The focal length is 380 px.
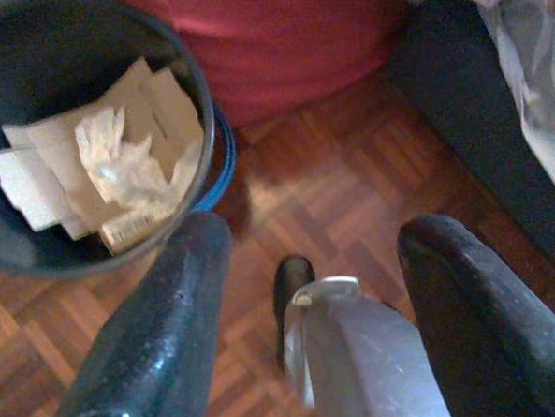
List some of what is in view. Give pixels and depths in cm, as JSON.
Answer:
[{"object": "dark bin", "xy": [199, 90], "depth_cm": 41.7}, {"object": "wooden floor", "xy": [332, 183], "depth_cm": 67.3}]

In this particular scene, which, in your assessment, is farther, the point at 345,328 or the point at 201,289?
the point at 345,328

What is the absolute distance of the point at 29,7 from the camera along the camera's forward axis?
413 millimetres

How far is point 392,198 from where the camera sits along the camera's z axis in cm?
67.2

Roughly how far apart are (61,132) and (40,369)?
396 millimetres

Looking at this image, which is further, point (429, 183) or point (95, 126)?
point (429, 183)

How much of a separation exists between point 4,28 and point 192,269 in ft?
1.613

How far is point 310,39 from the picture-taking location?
20.28 inches

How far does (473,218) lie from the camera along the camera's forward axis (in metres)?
0.671

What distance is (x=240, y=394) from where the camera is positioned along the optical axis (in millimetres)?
627

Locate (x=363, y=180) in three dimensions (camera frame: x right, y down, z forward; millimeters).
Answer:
(152, -50, 675)

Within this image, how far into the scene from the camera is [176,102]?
48.6cm

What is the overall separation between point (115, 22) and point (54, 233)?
27.3 centimetres

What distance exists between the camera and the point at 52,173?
1.662ft

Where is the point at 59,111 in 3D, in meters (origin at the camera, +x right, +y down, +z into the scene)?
(-0.301, -0.133, 0.525)

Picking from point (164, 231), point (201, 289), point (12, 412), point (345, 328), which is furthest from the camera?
point (12, 412)

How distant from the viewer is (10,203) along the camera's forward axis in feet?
1.513

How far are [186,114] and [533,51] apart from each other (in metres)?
0.413
